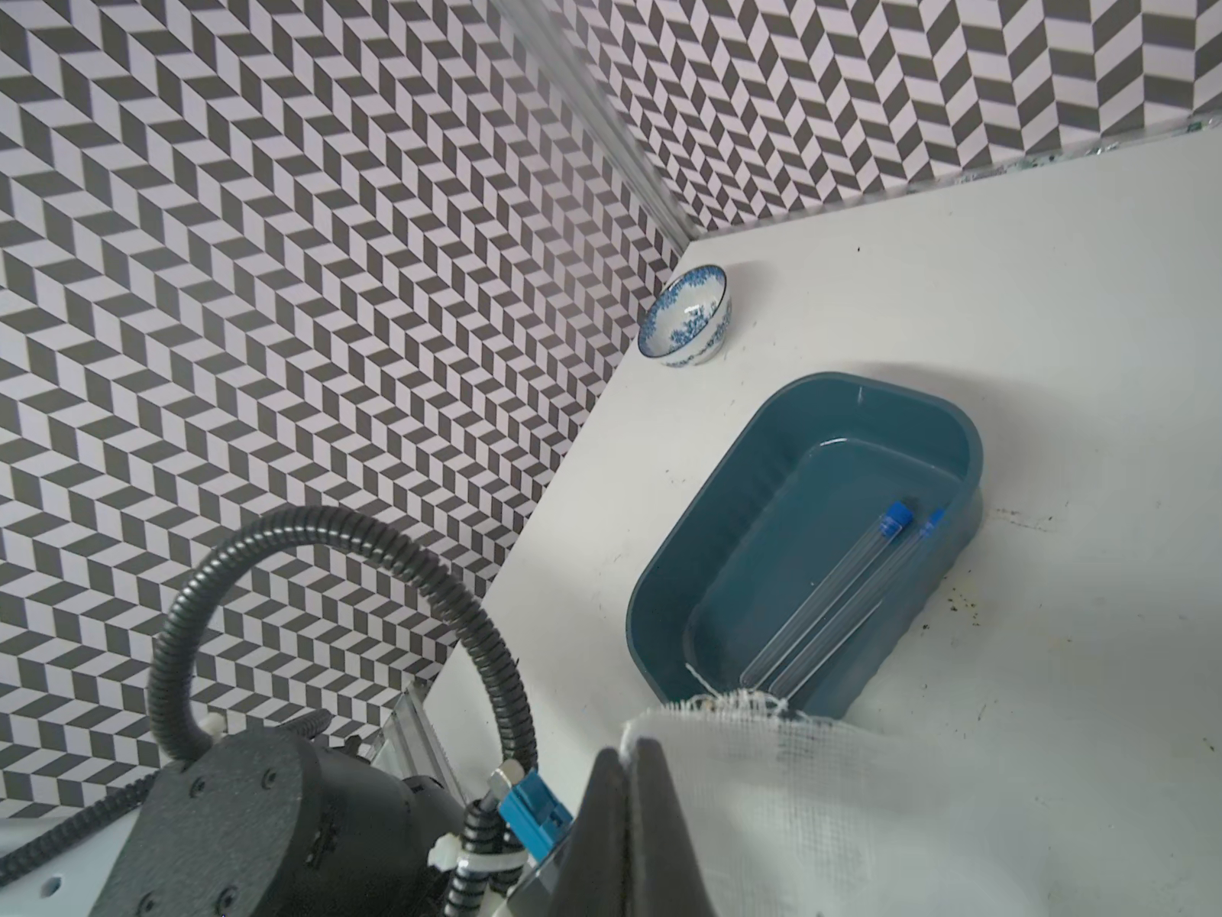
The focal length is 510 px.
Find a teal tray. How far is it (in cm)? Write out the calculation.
Location: (969, 453)
Edge pixels: (713, 686), (921, 393)
Size in pixels = sqrt((921 - 713)**2 + (686 - 393)**2) = 359 px
Physical size ~ 23.2 cm
Depth = focal length * physical size / size in pixels = 510 * 23.2 / 359 = 33.0 cm
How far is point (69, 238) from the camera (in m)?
0.43
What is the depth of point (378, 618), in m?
0.62
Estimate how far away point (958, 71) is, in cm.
40.6
